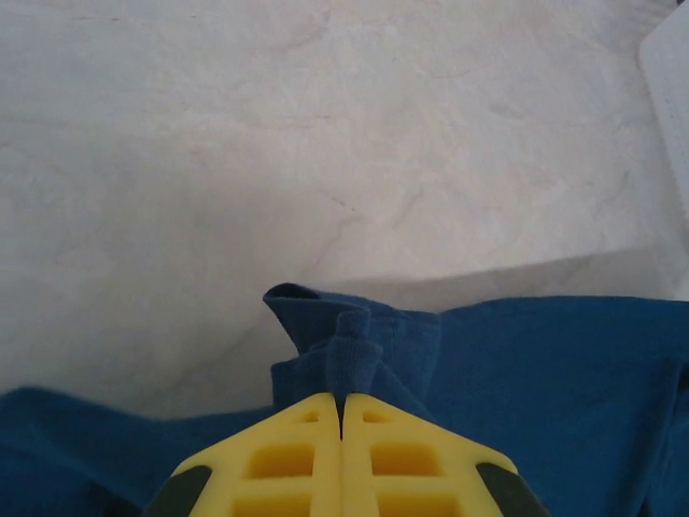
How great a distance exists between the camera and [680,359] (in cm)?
38.0

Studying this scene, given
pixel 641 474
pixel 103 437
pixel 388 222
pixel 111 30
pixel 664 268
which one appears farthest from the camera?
pixel 664 268

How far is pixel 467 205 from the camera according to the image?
0.321 m

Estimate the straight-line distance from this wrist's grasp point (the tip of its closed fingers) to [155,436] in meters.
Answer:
0.138

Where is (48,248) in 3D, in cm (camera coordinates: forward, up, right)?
(19.4, 0.5, -13.4)

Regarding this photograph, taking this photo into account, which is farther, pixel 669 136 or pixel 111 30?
pixel 669 136

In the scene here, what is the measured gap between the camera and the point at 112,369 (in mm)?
196

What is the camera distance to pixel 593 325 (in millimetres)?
342

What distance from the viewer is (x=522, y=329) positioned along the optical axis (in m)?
0.311

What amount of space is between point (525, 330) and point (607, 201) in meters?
0.190

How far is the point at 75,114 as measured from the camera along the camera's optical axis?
8.24 inches

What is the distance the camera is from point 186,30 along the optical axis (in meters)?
0.244

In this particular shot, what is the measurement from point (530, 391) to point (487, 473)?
28.3cm

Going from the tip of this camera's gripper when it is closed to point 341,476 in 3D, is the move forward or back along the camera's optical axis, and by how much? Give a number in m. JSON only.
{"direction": "back", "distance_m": 0.032}

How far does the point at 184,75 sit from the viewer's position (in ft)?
0.783

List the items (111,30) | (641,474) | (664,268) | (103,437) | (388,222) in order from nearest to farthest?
(103,437) < (111,30) < (388,222) < (641,474) < (664,268)

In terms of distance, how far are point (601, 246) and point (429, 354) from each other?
0.285 metres

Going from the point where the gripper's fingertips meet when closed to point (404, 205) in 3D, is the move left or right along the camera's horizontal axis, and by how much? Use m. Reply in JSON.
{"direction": "right", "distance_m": 0.045}

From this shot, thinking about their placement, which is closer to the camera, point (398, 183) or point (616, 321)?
point (398, 183)

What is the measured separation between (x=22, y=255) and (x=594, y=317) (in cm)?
38.8

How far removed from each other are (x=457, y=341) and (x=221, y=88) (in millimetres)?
218

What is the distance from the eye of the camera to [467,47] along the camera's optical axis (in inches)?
14.01

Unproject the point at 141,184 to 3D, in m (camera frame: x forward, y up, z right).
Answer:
(0.217, 0.039, -0.102)

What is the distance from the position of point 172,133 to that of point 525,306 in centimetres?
26.7

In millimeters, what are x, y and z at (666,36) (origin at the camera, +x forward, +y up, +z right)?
(456, 243, 357)

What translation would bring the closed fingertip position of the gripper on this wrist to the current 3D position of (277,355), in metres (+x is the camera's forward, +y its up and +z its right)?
(0.140, -0.018, -0.034)
